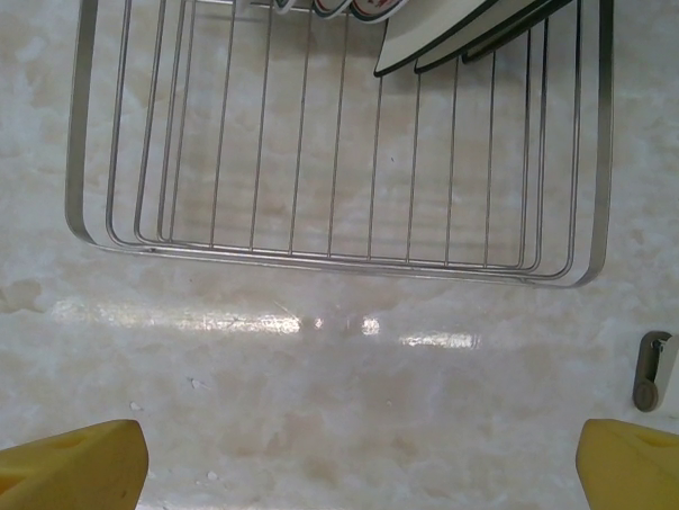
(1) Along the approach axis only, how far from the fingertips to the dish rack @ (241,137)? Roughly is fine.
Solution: 309 mm
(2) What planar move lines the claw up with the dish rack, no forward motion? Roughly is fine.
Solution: 97 mm left and 16 mm up
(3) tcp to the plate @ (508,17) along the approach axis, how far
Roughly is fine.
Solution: 232 mm
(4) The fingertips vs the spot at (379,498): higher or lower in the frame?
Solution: higher
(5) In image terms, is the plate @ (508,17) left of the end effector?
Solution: no
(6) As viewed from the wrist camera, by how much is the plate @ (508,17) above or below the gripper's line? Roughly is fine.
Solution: 97 mm up
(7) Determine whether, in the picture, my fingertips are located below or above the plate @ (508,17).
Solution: below
